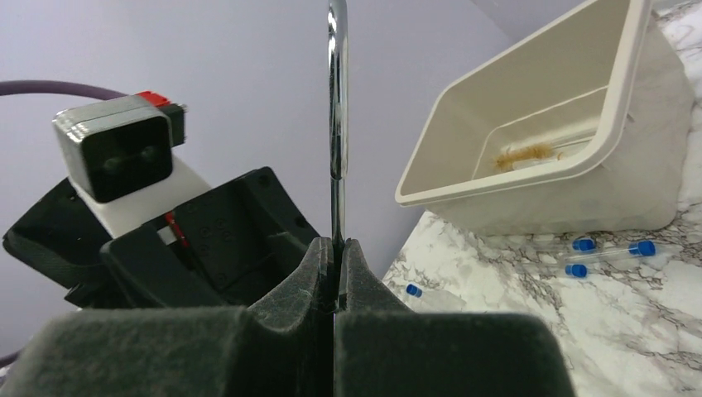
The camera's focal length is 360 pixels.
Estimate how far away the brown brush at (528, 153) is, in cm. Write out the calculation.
Actual span ≈ 8.5 cm
Opposite edges: (495, 165), (551, 146)
Span in pixels = sqrt((551 - 495)^2 + (165 - 146)^2) = 59 px
Distance = focal length * actual span / span in pixels = 360 * 8.5 / 59 = 51.9 cm
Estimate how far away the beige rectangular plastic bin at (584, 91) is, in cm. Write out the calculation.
Actual span ≈ 23.0 cm
Opposite edges: (541, 30), (547, 232)
Span in pixels = sqrt((547 - 541)^2 + (232 - 30)^2) = 202 px
Distance = focal length * actual span / span in pixels = 360 * 23.0 / 202 = 41.0 cm
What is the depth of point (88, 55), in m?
0.568
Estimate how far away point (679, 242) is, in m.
0.312
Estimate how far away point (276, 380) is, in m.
0.048
